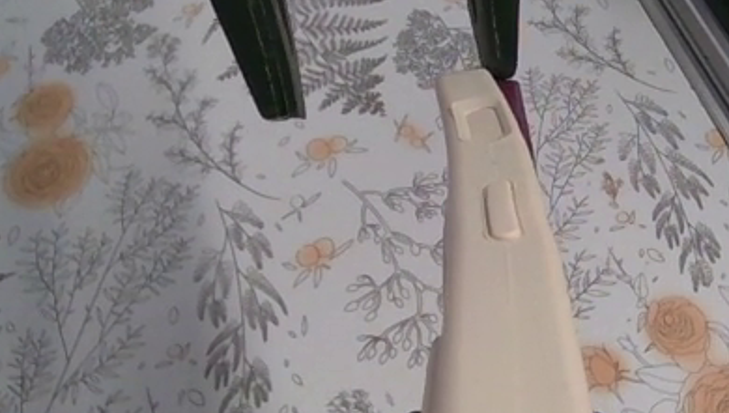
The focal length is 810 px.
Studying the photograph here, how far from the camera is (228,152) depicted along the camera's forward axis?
406 mm

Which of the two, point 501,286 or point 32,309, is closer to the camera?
point 501,286

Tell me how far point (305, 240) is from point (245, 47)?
0.219 m

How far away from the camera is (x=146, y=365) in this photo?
35.5cm

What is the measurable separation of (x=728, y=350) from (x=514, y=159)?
10.21 inches

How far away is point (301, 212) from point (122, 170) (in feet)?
0.302

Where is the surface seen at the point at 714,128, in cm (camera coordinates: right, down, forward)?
(17.4, -3.9, 38.0)

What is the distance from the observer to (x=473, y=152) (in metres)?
0.114

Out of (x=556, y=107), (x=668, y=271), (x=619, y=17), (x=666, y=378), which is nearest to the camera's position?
(x=666, y=378)

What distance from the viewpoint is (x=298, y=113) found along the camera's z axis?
17.2 cm

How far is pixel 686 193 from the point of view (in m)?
0.363

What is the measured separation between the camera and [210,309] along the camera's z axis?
0.364 m

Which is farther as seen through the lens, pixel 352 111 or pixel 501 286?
pixel 352 111

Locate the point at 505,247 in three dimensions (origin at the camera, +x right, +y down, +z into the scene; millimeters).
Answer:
(16, 5, 92)

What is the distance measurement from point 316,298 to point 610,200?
0.461 ft

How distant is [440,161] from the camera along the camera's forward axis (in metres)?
0.389

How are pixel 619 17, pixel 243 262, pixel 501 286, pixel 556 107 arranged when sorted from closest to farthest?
1. pixel 501 286
2. pixel 243 262
3. pixel 556 107
4. pixel 619 17

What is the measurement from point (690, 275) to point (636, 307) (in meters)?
0.030

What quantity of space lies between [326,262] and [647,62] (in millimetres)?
196

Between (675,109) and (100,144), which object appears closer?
(675,109)

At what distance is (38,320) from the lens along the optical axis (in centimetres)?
37.2

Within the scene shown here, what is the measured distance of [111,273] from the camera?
1.246 ft

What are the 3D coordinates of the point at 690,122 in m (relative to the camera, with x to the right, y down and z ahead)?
(0.163, -0.042, 0.384)
